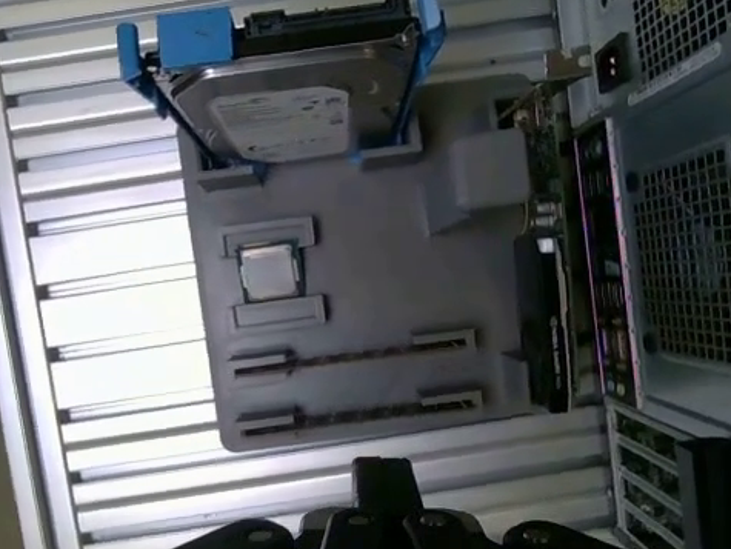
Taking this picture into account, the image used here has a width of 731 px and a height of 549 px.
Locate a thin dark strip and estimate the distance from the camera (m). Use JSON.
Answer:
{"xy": [356, 356], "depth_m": 0.370}

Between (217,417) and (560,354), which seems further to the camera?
(217,417)

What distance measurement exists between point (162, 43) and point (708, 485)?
271 mm

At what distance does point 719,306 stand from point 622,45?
156 mm

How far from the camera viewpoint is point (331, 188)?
1.215ft

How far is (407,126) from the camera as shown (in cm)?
33.6

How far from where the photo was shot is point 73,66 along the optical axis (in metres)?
0.370

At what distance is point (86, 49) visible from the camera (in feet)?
1.217

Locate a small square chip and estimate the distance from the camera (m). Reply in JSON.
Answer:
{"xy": [265, 268], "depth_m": 0.360}

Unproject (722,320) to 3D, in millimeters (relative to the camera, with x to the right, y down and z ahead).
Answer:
(147, 19, 254)

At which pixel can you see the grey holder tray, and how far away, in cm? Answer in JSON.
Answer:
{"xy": [462, 305], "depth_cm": 37.4}

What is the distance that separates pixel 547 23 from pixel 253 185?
0.672 ft

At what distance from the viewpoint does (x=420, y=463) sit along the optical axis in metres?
0.379

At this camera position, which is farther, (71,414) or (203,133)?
(71,414)

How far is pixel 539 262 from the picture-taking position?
0.997 feet

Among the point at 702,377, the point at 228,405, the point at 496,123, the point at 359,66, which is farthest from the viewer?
the point at 228,405

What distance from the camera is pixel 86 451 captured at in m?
0.369

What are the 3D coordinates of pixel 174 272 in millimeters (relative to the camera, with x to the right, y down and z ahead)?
(-118, -1, 372)

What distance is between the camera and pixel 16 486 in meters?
0.367

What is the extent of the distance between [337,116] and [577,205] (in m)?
0.175
